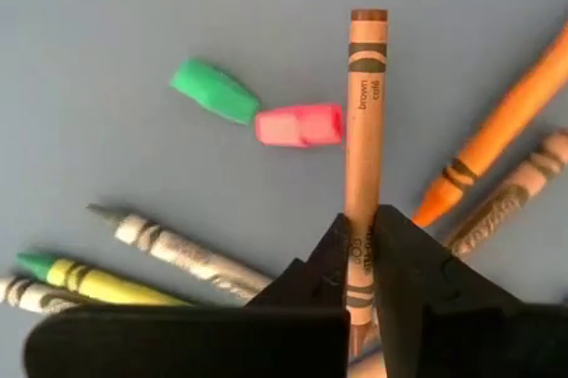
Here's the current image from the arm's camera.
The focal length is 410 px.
Query: If the wrist camera rolled 180 degrees about its lens axis, on which side of the pink stub @ column 302, row 126 would the brown crayon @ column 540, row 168 appear, right or left?
Result: left
Query: Measured horizontally, which is nearer the right border of the photo: the green stub @ column 202, row 81 or the brown crayon?
Result: the brown crayon
Query: If a strip of tape covers one side edge of the picture far enough to hide the pink stub @ column 302, row 126 but not the green stub @ column 202, row 81, which edge is it on: left or right?
Result: right
Query: Reading the image line by line, starting at the top like a page of text, which of the brown crayon or the green stub @ column 202, row 81 comes later?
Result: the brown crayon
